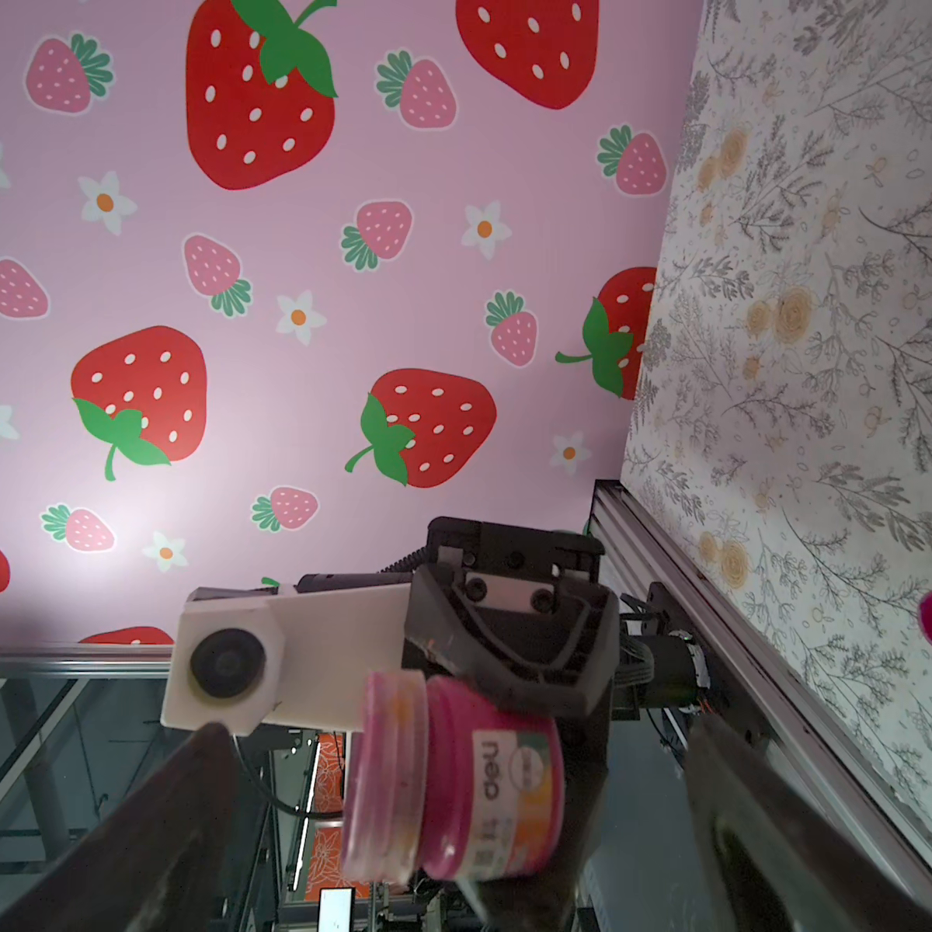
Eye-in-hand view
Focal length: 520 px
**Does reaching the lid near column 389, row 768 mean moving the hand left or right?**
Left.

